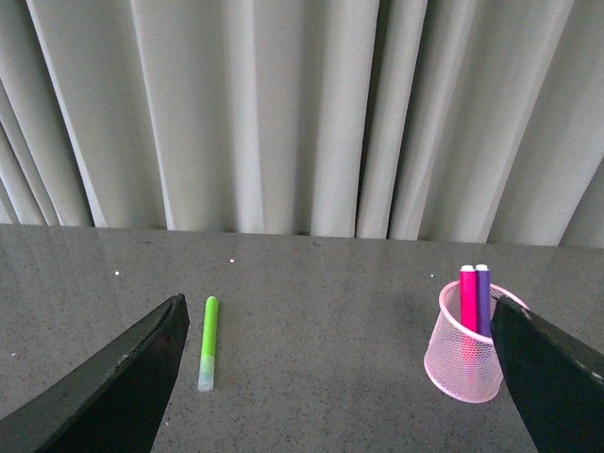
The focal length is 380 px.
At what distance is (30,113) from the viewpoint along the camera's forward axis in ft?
1.762

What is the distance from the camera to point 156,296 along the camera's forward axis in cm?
51.2

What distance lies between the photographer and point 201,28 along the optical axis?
20.30 inches

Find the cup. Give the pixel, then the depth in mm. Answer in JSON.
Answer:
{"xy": [461, 359], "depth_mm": 371}

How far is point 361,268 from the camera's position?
594mm

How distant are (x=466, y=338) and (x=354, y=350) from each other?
137mm

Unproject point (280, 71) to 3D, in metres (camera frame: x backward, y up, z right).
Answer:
(-0.527, 0.225, -0.030)

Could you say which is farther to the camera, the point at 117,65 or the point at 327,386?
the point at 117,65

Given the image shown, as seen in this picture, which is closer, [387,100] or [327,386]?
[327,386]

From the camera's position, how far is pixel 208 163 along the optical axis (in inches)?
24.65

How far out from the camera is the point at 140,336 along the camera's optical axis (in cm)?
7.9

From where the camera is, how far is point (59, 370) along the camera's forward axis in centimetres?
40.3

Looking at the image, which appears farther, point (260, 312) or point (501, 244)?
point (501, 244)

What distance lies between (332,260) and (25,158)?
507mm

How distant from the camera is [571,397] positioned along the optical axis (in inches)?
2.90

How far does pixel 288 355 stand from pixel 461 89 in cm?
45.1

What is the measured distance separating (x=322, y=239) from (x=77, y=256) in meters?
0.395

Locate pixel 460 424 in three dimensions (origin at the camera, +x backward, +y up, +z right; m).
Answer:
(-0.373, -0.192, 0.158)
